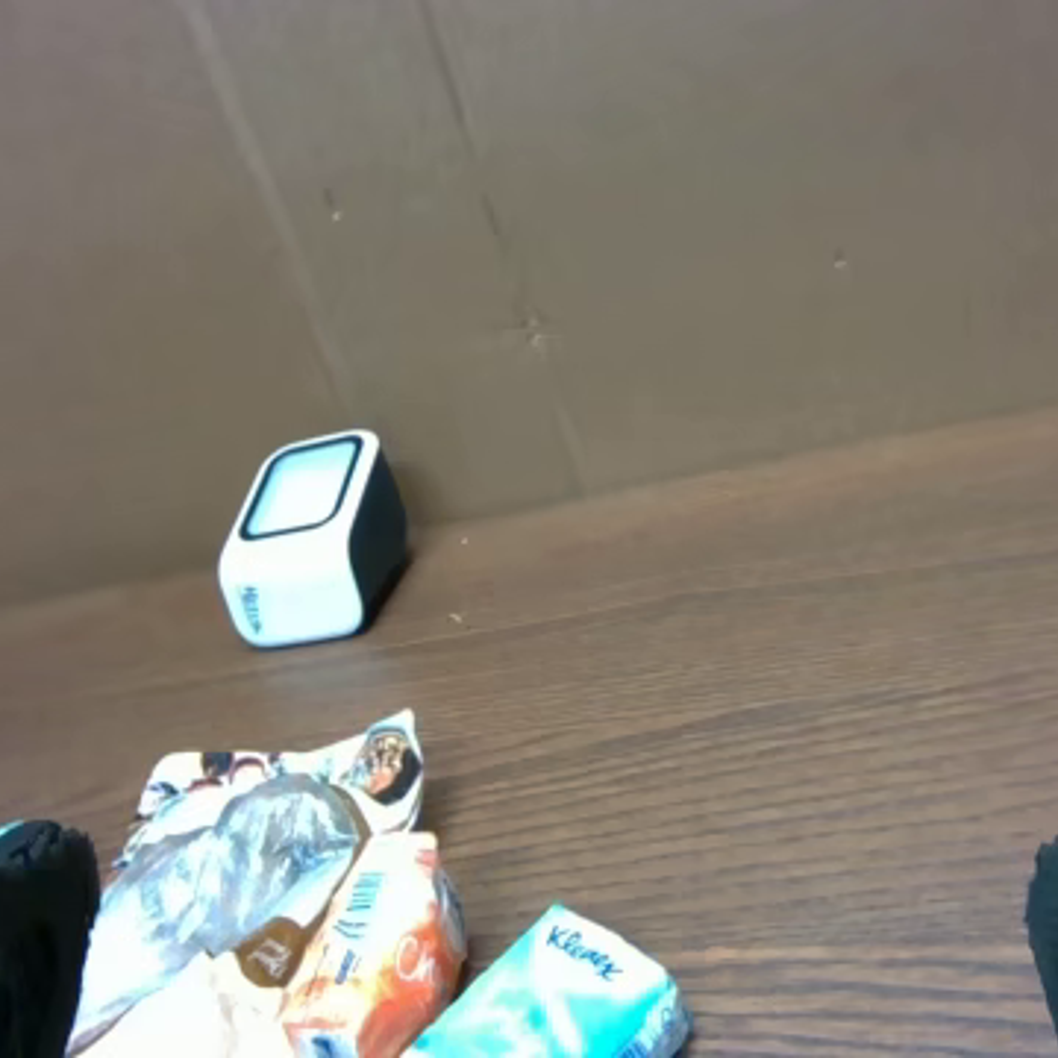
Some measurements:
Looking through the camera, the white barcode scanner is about 553 millimeters away.
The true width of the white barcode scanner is 118 millimeters.
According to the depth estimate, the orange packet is 270 millimeters from the camera.
